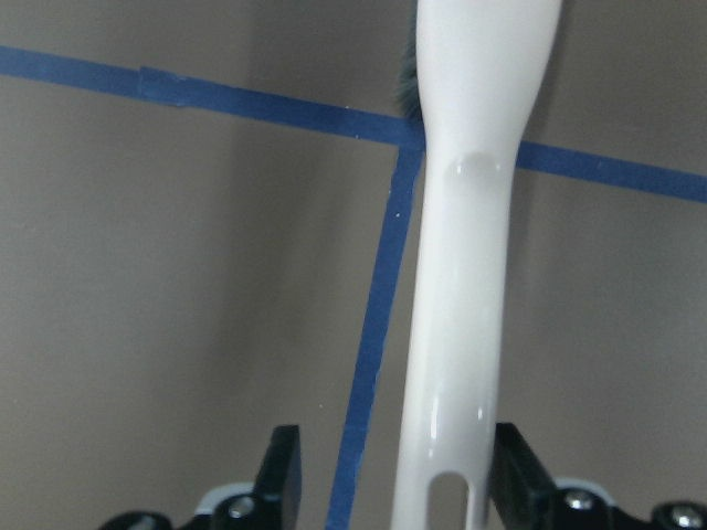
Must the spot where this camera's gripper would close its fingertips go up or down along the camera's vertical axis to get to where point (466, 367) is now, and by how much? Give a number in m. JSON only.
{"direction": "up", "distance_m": 0.032}

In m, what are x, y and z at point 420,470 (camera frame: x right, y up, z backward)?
(0.017, -0.052, -0.130)

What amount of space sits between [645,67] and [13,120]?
234 millimetres

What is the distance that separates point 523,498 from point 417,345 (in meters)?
0.044

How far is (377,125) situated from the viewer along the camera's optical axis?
18.9 centimetres

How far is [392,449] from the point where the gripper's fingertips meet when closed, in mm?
59

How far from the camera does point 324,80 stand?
0.186m

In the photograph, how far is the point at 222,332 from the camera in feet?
0.674

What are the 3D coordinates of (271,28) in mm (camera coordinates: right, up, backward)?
(-30, 85, -183)

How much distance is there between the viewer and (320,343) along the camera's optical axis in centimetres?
20.7

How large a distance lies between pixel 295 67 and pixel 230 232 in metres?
0.066

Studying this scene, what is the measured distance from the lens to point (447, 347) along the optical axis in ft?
0.431

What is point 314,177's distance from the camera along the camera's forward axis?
0.193m

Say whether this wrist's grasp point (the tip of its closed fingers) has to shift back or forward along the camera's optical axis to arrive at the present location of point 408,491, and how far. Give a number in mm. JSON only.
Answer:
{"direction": "back", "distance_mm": 30}

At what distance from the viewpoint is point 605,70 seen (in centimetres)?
18.8

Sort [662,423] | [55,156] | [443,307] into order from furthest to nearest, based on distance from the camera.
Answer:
[662,423]
[55,156]
[443,307]

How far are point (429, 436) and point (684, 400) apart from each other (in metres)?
0.146

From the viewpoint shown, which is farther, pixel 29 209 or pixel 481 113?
pixel 29 209

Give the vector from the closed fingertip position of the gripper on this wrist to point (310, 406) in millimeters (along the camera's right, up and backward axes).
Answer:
(-30, 0, -51)

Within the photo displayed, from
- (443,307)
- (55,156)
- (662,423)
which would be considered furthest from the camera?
(662,423)

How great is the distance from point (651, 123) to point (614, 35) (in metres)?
0.035

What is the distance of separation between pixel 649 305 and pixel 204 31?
0.200m

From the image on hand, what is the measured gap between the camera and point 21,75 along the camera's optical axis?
0.608 ft

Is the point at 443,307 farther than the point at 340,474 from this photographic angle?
No

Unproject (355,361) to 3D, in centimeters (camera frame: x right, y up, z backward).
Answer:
(0.0, -3.9, -20.8)

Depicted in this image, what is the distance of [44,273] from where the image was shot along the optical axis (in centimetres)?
20.0

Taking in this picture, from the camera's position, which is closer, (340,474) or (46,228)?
(46,228)
